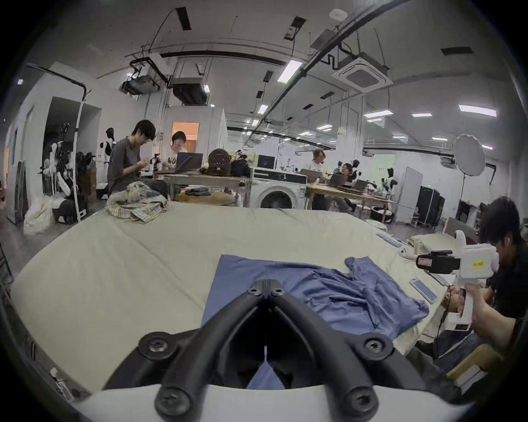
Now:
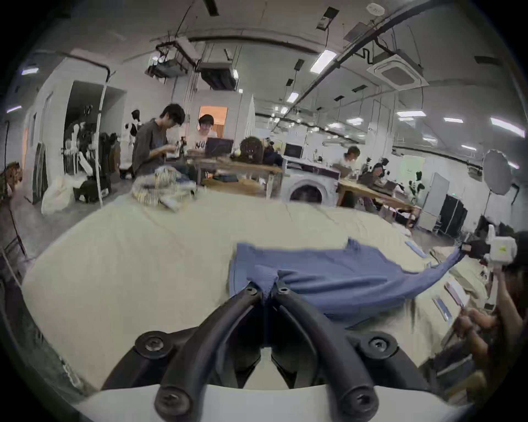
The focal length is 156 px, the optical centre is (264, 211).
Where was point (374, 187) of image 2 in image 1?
[345, 188]
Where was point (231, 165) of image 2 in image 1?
[201, 178]
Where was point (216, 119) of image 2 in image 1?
[188, 135]
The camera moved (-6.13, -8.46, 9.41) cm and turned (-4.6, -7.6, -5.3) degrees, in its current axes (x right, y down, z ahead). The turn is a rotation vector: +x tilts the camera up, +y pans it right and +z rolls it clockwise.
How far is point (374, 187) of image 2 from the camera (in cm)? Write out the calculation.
Match in image 1: (345, 188)
Lens distortion: too large to triangulate
Depth by eye ≈ 173.1 cm
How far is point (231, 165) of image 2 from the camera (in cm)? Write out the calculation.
Match in image 1: (201, 178)
Lens distortion: small
With the camera's turn undone = (201, 178) rotated by (4.6, 7.6, 5.3) degrees = (227, 162)
Shift in x = 227 - 231 = -4 px, too small to triangulate
Depth by eye ≈ 135.8 cm
